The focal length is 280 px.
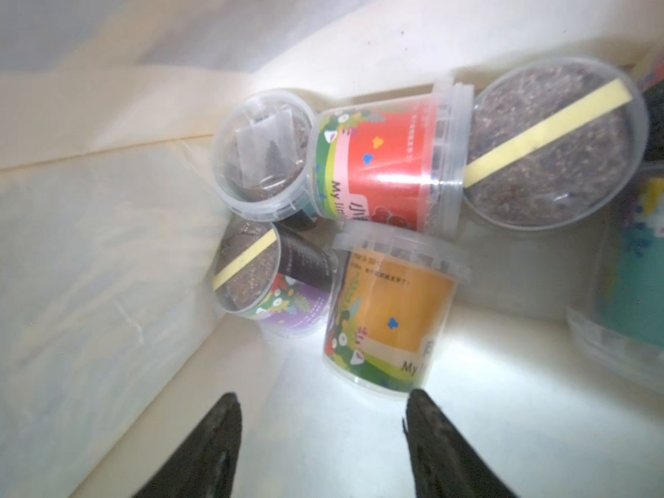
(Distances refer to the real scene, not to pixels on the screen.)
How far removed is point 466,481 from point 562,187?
0.303 ft

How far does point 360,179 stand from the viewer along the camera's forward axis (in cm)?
12.2

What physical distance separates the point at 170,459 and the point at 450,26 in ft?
0.520

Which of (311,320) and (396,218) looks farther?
(311,320)

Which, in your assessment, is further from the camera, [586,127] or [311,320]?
[311,320]

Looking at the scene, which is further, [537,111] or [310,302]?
[310,302]

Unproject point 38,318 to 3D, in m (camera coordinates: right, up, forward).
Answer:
(-0.108, -0.024, 0.098)

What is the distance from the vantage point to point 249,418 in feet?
0.628

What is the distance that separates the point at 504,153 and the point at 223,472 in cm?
13.9

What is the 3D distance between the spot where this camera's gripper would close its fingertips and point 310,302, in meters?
0.071

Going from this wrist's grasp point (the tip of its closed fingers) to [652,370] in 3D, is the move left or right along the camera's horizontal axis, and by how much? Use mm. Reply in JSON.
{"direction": "right", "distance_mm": 103}

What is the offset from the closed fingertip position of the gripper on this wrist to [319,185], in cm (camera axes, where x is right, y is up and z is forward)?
(-0.4, 7.8, 3.8)

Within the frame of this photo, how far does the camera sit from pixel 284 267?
0.145 metres

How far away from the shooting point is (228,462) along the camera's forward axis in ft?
0.273

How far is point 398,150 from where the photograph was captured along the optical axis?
11.4cm

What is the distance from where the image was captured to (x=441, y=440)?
0.072m

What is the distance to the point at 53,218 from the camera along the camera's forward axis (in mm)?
100

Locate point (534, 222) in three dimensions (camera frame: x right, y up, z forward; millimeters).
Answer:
(73, 9, 103)

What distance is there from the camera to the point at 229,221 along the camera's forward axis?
0.550 feet

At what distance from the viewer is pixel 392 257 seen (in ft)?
0.390

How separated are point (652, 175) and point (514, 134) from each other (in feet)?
0.148

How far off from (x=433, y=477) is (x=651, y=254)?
0.099m

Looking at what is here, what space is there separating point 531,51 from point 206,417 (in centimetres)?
17.1

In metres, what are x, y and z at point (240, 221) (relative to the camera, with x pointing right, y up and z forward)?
(-0.055, 0.015, 0.164)
